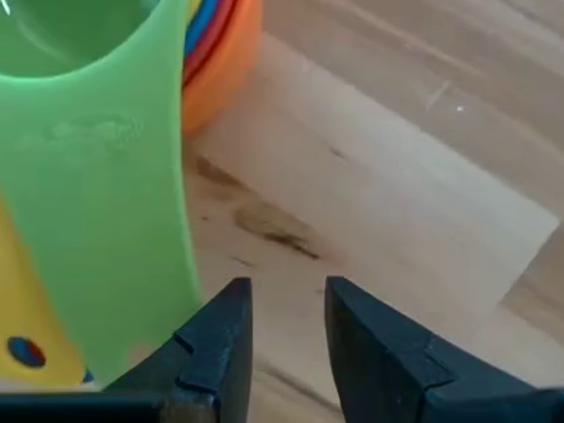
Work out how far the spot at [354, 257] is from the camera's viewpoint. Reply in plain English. Looks like 0.152 meters.
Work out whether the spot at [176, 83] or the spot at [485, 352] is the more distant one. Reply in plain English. The spot at [485, 352] is more distant.
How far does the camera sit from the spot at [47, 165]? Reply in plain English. It's roughly 0.088 meters from the lens.
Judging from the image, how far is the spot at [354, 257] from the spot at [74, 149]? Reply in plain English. Approximately 0.095 meters.
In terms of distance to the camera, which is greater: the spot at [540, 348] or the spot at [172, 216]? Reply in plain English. The spot at [540, 348] lies farther out.
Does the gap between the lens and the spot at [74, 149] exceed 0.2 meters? no
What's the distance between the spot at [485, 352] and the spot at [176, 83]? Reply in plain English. About 0.130 meters, straight-line.
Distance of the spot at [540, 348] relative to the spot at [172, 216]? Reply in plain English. approx 0.129 meters
